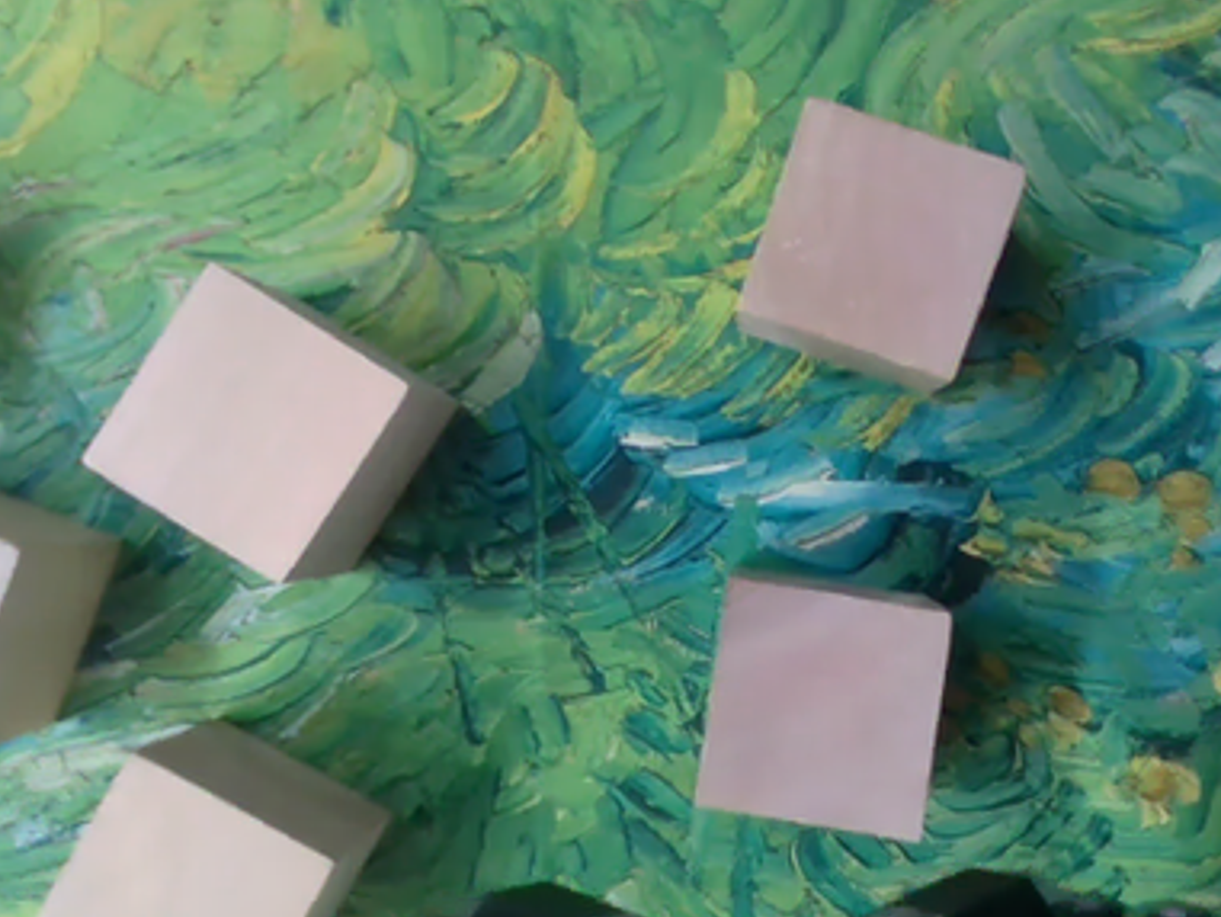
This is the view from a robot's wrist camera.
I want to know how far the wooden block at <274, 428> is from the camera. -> Approximately 14 in.
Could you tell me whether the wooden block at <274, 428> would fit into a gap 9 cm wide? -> yes
